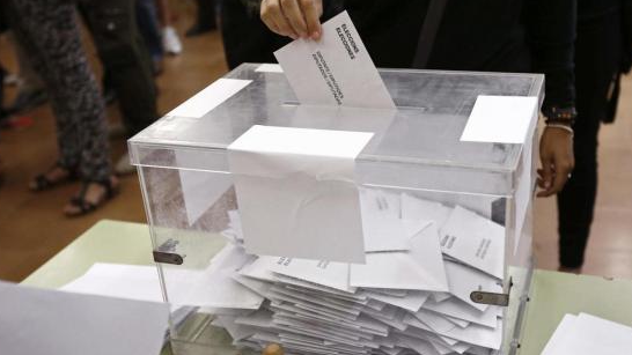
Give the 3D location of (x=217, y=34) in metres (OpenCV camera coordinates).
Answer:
(-0.73, -1.06, 5.08)

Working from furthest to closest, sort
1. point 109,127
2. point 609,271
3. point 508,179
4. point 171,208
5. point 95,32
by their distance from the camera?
point 109,127 → point 95,32 → point 609,271 → point 171,208 → point 508,179

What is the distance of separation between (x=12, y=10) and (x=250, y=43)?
132cm

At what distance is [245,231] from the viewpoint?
2.40ft

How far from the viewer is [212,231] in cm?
86

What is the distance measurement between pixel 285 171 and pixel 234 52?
923 millimetres

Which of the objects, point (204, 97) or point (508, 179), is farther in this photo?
point (204, 97)

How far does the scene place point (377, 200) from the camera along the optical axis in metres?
0.79

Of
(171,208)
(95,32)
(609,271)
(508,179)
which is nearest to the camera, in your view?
(508,179)

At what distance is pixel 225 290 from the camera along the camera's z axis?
0.83 m

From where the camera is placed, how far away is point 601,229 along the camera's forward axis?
2303 mm

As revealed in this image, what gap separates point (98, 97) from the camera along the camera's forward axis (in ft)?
8.31

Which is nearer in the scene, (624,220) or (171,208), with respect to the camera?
(171,208)

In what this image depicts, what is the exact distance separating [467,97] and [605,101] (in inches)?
41.4

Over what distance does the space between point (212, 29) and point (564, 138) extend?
429 centimetres

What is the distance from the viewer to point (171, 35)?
4.60m

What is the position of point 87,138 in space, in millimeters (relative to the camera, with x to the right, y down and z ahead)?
(-850, -146, 2563)

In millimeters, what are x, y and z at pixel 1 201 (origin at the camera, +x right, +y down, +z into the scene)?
(-1283, 99, 2823)

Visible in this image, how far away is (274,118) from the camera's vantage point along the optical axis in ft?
2.57

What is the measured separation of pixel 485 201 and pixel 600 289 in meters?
0.27

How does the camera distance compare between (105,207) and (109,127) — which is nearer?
(105,207)

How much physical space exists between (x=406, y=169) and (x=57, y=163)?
8.45 ft

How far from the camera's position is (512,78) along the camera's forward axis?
848 millimetres
